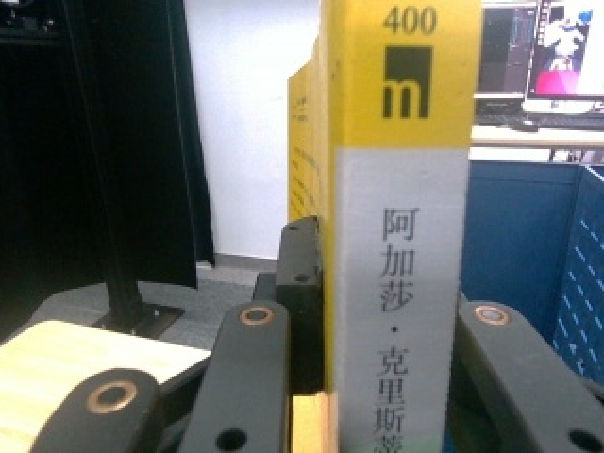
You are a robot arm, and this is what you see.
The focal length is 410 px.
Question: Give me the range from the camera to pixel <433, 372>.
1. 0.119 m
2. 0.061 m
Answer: 2.

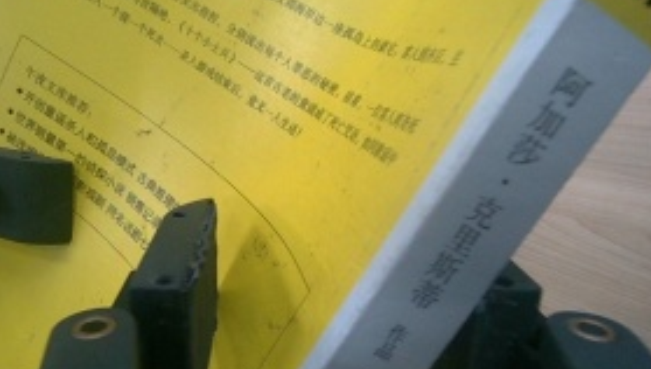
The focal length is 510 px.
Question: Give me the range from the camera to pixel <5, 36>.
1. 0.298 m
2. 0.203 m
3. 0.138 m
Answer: 3.

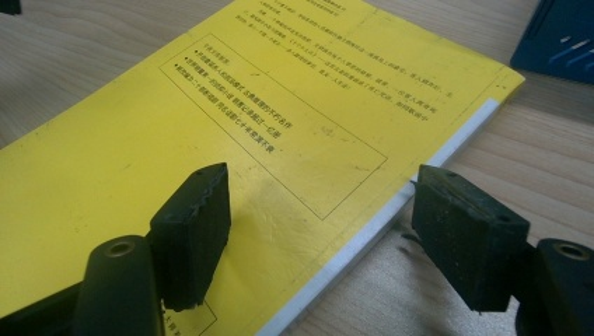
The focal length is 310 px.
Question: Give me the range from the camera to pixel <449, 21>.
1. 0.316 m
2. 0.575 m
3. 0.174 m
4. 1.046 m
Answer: 3.

